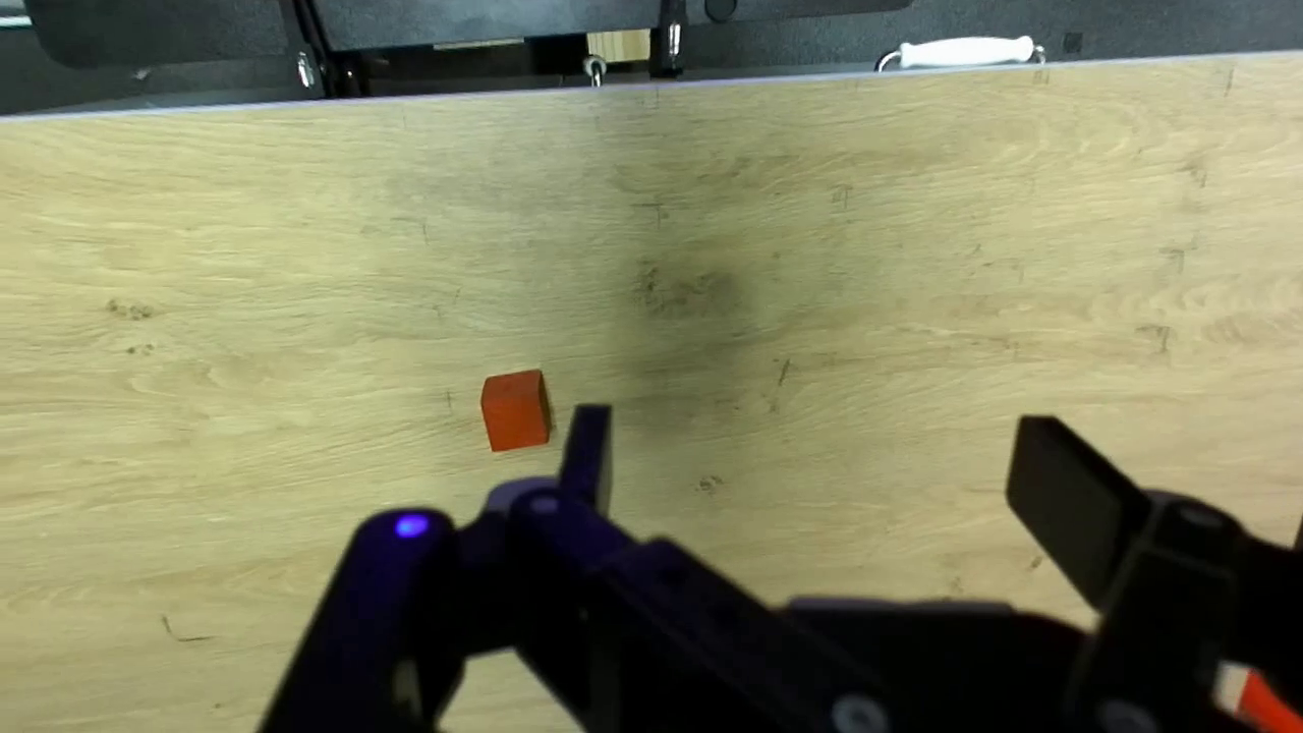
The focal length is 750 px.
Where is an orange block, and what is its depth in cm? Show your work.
Position in the image: (516, 410)
Opposite edges: (510, 373), (522, 448)
Apparent size = sqrt((522 - 510)^2 + (448 - 373)^2) = 76 px
Actual size ≈ 5.3 cm
Distance = focal length * actual size / apparent size = 750 * 5.3 / 76 = 52.3 cm
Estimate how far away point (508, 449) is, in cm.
52.1
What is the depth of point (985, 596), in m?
0.654
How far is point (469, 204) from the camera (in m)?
0.469
